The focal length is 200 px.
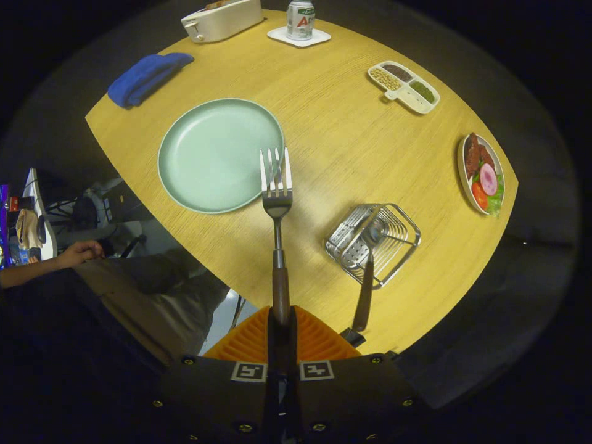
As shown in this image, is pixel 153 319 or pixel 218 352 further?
pixel 153 319

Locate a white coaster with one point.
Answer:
(316,38)

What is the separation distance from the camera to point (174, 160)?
0.912 ft

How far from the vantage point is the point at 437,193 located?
0.31 meters

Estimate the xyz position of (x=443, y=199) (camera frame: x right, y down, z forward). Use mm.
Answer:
(281, -52, 309)

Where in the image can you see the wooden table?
(340, 135)

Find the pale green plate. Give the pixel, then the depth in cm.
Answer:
[212, 154], 28.7 cm

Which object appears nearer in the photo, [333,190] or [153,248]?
[333,190]

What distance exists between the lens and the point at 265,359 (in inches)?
2.86

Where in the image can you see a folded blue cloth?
(147, 77)

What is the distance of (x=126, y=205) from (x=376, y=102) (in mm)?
964

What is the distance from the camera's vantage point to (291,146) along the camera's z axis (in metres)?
0.30

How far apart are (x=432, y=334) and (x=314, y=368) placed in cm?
47.3

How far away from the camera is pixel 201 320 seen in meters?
0.36

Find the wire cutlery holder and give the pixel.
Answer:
(396, 237)

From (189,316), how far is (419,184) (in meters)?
0.53

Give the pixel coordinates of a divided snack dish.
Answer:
(404, 86)

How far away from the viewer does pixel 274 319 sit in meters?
0.12

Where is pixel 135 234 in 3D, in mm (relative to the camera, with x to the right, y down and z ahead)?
(-995, 74, 968)

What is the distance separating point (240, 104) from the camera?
268 millimetres

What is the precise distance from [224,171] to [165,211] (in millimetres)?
136

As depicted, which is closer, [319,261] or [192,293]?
[319,261]

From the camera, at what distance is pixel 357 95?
30.1 cm
